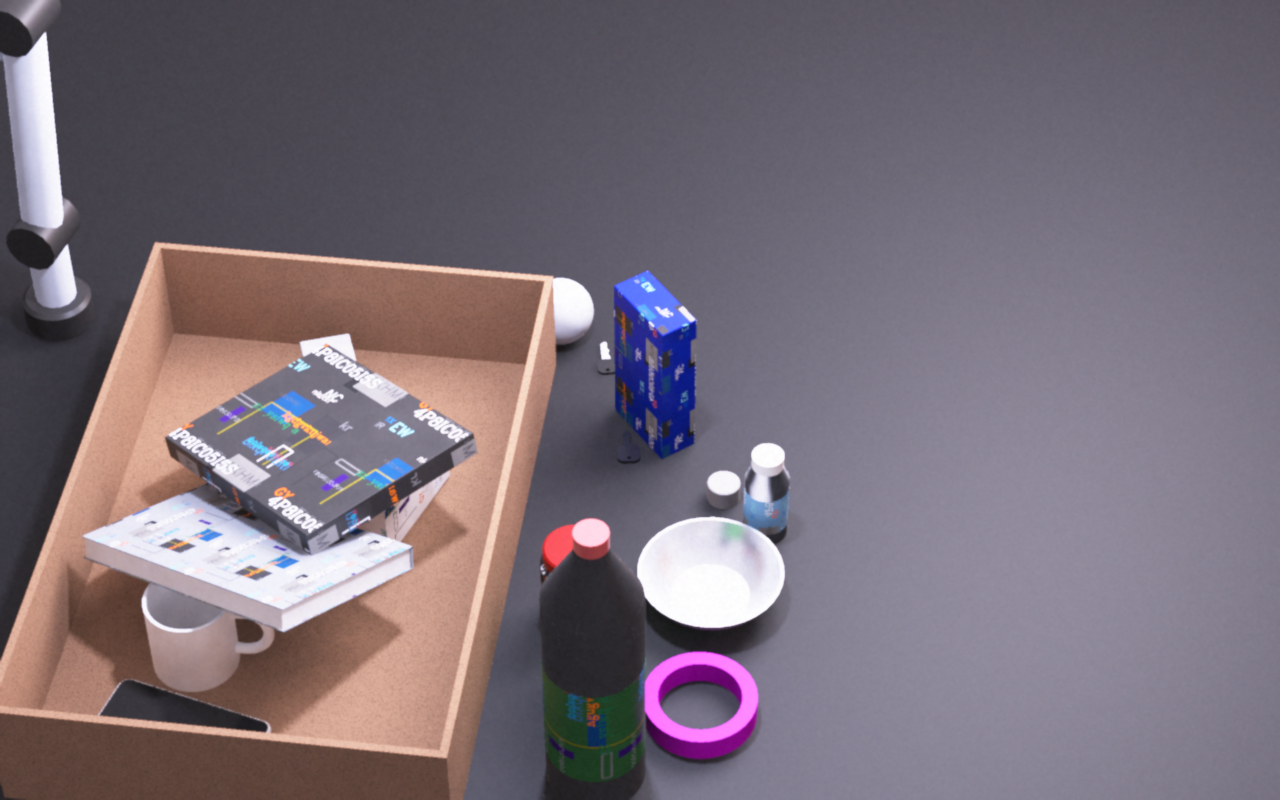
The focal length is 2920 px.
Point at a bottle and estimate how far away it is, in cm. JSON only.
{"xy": [593, 671], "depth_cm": 241.6}
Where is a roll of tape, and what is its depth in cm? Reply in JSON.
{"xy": [706, 738], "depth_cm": 257.5}
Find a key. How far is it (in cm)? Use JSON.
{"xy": [605, 362], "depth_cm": 294.2}
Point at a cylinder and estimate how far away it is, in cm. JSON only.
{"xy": [723, 490], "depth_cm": 279.0}
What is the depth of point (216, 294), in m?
2.93
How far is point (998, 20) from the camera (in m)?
3.34
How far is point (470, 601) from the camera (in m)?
2.72
